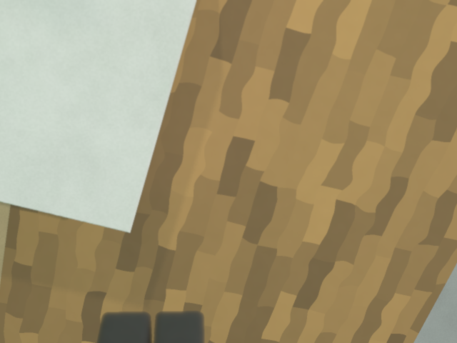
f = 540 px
Work out how far the gripper fingertips are from the box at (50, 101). Measure in millimetres. Number only.
=> 112
What is the fingertip distance to the spot at (65, 55) (millimetres)? Number only.
=> 113
Sideways distance, fingertips to the spot at (411, 233) (millimetres)? Number only. Count right as positive.
=> 112
Would moving the gripper 240 mm in its pointing direction leave it still before the spot at (19, 201)?
=> No
The spot at (19, 201), left of the hand or right of it?
=> left
